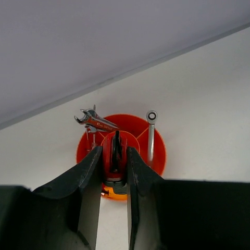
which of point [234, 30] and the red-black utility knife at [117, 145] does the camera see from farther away I'd go with point [234, 30].
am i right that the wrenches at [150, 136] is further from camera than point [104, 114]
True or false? false
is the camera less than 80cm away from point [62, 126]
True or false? true
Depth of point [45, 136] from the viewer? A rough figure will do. The depth is 45cm.
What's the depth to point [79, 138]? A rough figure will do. Depth: 45cm.
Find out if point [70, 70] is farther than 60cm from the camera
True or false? false
